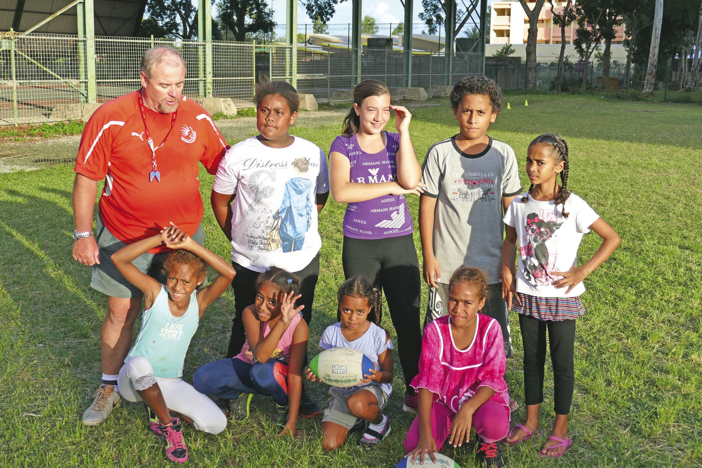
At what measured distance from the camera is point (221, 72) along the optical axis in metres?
19.5

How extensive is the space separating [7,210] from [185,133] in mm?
5692

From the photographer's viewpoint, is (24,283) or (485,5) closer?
(24,283)

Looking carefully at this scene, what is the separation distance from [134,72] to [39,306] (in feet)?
43.8

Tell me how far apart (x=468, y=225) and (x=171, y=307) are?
5.59 ft

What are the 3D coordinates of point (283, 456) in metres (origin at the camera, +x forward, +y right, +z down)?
(3.14, -0.34, 1.13)

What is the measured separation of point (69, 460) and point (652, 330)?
13.2 ft

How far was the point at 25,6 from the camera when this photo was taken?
24.3 metres

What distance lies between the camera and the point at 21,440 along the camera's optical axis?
325cm

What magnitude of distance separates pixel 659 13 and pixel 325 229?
106ft

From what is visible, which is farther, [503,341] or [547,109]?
[547,109]

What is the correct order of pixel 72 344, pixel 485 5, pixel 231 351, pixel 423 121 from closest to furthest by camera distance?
pixel 231 351 → pixel 72 344 → pixel 423 121 → pixel 485 5

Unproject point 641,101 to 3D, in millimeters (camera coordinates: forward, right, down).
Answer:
(32156, 15175, -6954)

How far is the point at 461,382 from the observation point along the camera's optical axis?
317 cm

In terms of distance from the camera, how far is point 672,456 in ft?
10.3

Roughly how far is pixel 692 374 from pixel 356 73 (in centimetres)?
2349

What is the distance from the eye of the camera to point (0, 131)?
550 inches

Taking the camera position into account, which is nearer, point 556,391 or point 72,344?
point 556,391

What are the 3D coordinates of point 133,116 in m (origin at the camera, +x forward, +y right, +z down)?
(3.33, -1.18, -0.64)

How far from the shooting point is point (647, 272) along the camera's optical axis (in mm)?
5797

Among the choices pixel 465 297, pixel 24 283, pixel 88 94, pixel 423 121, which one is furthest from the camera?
pixel 423 121

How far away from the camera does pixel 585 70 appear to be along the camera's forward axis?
4141cm

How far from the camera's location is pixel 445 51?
33.8 metres
